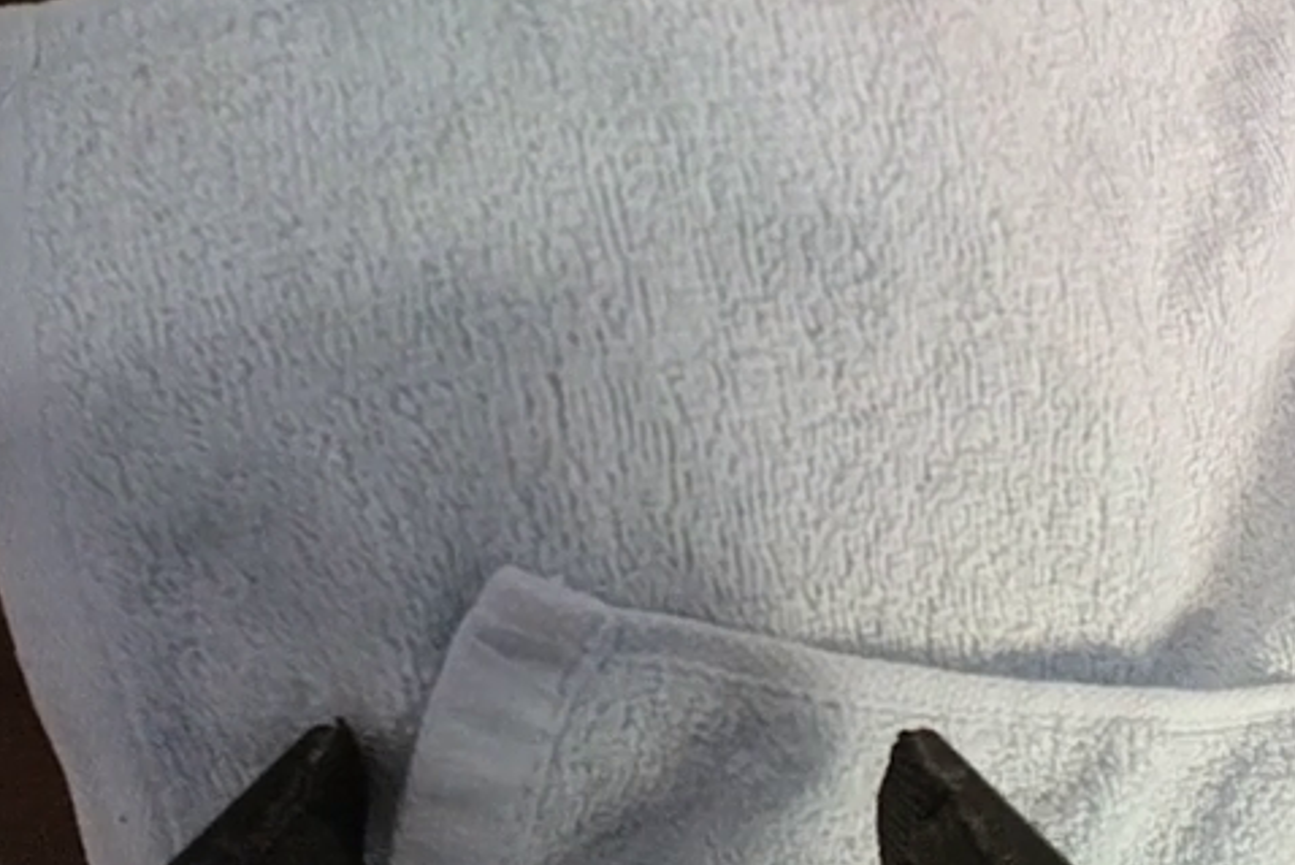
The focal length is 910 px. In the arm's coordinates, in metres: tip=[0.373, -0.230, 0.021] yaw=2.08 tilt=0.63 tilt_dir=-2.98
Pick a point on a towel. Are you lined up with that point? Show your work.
Towel: pixel (954, 324)
Going straight down, the gripper lands at: (612, 767)
Offset right in the image ≈ 0.049 m
Offset up in the image ≈ 0.055 m
Image right, in the arm's axes = (cos(yaw), sin(yaw)) = (cos(2.08), sin(2.08)) = (-0.487, 0.873)
Image up, in the arm's axes = (-sin(yaw), cos(yaw)) = (-0.873, -0.487)
Move = offset right · image right + offset up · image up = 0.049 · (-0.487, 0.873) + 0.055 · (-0.873, -0.487) = (-0.072, 0.016) m
New position = tip + move = (0.373, -0.230) + (-0.072, 0.016) = (0.301, -0.214) m
Distance to move = √((-0.072)² + 0.016²) = 0.074 m
Lined up (within 0.02 m)? 0.074 ≥ 0.02, so no
